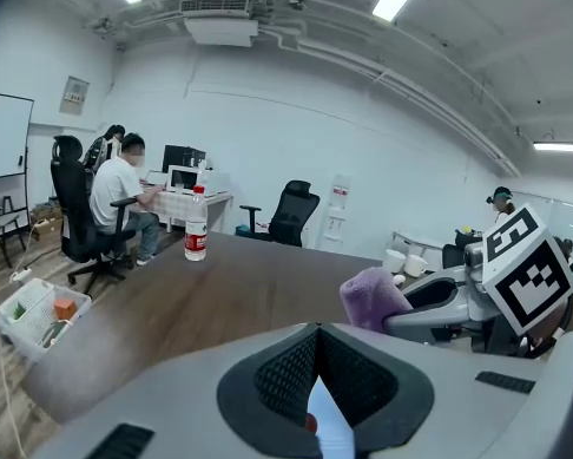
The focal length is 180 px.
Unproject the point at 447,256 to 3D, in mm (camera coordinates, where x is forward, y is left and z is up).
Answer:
(1097, -1308, -212)

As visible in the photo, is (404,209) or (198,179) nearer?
(198,179)

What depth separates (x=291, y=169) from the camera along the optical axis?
2809mm

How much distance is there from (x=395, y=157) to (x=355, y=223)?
1.451 m

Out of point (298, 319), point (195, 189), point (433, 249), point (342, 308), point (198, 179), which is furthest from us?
point (433, 249)

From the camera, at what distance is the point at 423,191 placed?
280.6cm

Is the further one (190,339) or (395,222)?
(395,222)

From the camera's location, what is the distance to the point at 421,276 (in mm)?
743

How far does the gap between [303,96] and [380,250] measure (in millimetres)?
3007

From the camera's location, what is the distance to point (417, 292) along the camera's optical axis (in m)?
0.175

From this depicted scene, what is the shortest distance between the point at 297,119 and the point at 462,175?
3757 millimetres

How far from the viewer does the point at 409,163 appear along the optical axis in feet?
9.012

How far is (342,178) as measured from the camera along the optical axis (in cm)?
274.3

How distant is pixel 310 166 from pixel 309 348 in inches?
115.76

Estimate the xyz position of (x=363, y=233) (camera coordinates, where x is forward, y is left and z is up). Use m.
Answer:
(2.882, -1.323, -0.052)

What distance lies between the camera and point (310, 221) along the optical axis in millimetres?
2876

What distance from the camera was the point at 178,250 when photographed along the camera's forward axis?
1.973ft

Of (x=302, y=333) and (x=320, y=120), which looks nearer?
(x=302, y=333)

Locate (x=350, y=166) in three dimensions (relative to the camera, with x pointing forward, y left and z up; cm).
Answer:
(277.6, -104.3, 106.2)

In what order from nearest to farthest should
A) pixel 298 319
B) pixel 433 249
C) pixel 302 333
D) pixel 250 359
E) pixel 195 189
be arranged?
1. pixel 250 359
2. pixel 302 333
3. pixel 298 319
4. pixel 195 189
5. pixel 433 249

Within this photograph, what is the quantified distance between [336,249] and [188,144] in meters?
3.048

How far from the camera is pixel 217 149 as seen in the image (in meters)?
2.762

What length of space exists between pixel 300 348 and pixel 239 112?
131.50 inches
